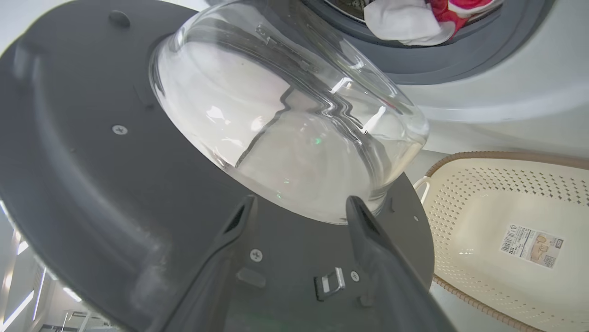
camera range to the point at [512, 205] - 37 cm
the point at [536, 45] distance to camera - 21 cm
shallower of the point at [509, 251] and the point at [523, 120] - the point at [523, 120]
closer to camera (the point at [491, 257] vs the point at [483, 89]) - the point at [483, 89]
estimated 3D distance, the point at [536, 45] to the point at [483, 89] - 7 cm
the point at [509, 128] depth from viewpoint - 30 cm
